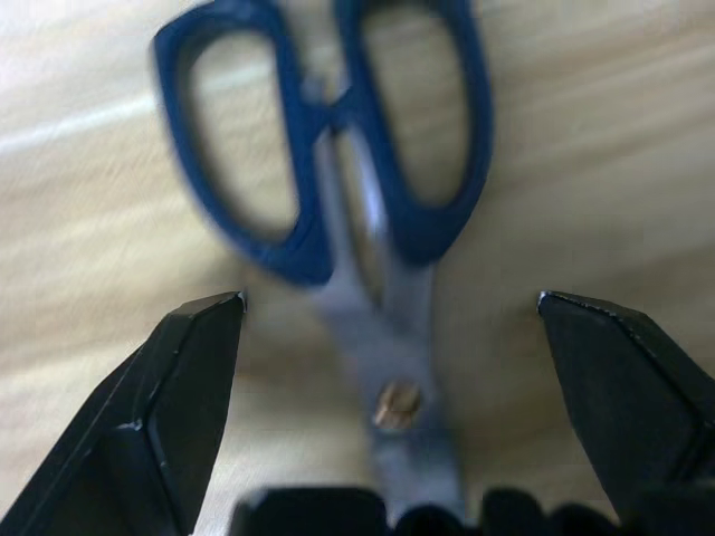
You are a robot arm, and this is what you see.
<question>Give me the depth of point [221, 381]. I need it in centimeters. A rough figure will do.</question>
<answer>9 cm.</answer>
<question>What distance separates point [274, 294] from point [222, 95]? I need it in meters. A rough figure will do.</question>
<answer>0.05 m.</answer>
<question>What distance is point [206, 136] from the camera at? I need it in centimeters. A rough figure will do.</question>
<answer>11 cm.</answer>
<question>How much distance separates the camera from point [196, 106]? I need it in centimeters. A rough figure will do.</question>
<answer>11 cm.</answer>
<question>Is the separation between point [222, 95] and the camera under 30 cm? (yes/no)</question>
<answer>Yes.</answer>
